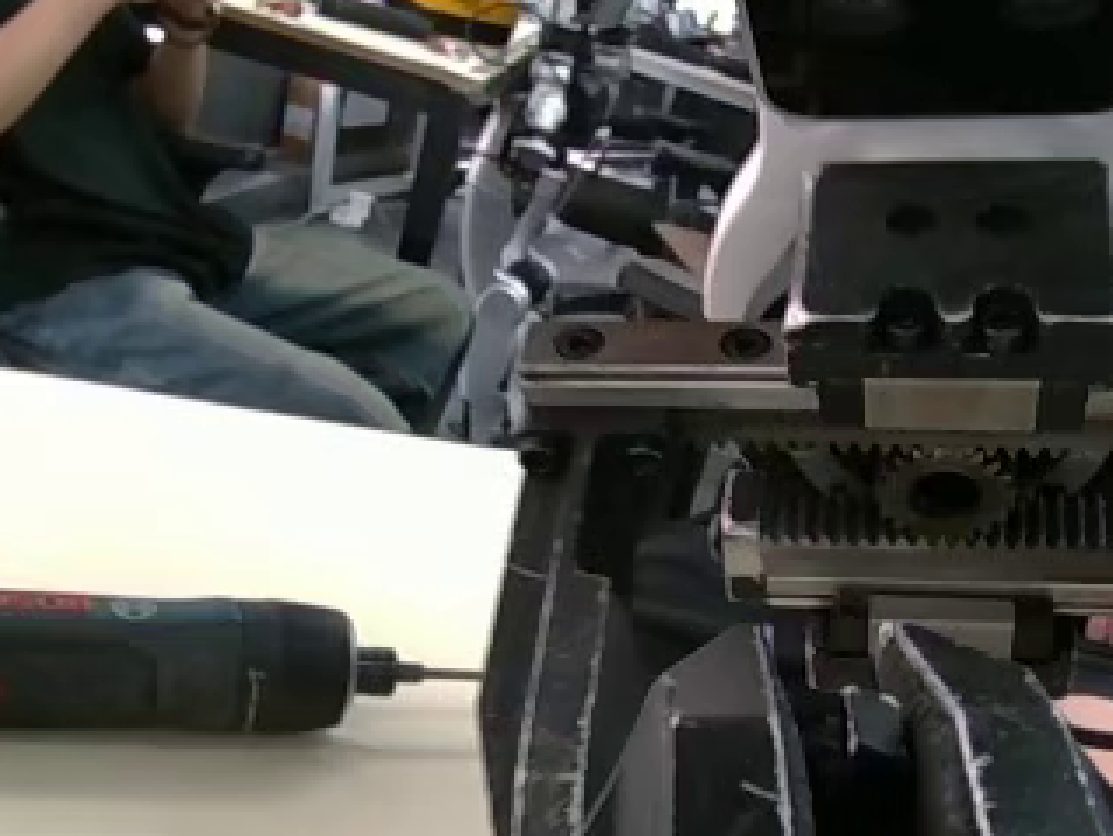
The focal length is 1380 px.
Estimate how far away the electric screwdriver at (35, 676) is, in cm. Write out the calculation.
Real size ~ 3.8 cm
Endpoints: (34, 728), (38, 591)
Size in pixels = sqrt((38 - 34)**2 + (728 - 591)**2) = 137 px
Depth = focal length * real size / size in pixels = 1380 * 3.8 / 137 = 38.3 cm
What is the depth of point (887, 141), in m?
0.141
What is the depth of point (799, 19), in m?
0.125
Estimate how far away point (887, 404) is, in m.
0.141
